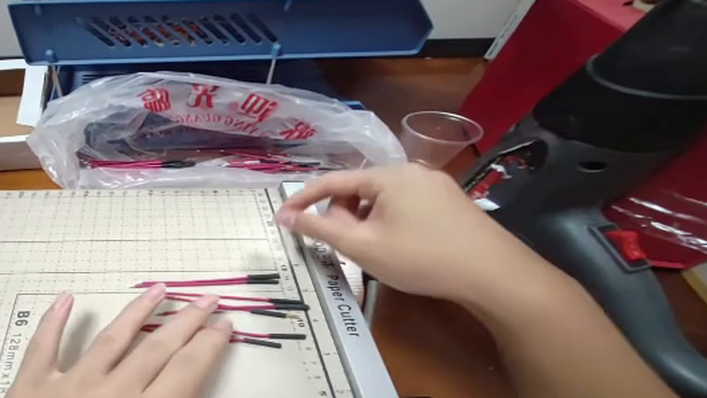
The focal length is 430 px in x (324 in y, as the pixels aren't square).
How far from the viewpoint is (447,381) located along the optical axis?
291mm

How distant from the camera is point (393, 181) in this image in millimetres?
239

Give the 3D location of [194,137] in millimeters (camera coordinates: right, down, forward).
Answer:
(-157, -89, 439)

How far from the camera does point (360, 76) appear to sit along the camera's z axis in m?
0.738

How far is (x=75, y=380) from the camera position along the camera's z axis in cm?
13.8

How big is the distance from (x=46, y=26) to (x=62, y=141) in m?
0.114

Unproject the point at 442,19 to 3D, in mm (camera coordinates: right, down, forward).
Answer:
(98, -319, 753)

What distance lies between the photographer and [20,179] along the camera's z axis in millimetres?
333

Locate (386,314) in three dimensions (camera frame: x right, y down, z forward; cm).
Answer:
(2.2, 10.5, 32.3)

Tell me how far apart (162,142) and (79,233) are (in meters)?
0.205

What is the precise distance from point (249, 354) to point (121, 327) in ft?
0.247

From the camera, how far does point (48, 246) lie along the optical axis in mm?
231

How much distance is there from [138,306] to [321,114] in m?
0.272

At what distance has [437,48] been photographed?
805 millimetres

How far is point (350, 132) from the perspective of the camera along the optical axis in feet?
1.345

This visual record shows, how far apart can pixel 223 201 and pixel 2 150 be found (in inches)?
9.48

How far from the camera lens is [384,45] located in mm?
432
